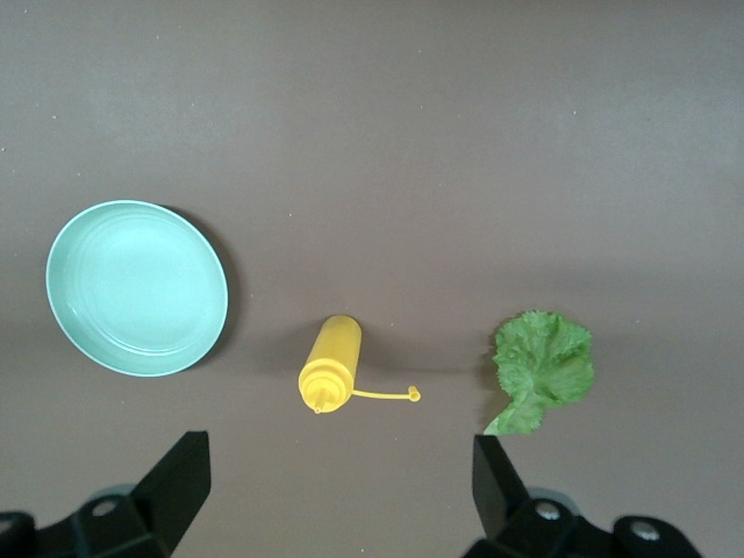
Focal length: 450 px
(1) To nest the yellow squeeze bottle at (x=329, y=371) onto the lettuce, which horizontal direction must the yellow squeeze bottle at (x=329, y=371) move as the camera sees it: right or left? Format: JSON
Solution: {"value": "right"}
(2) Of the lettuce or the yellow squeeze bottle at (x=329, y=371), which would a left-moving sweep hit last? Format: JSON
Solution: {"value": "the yellow squeeze bottle"}
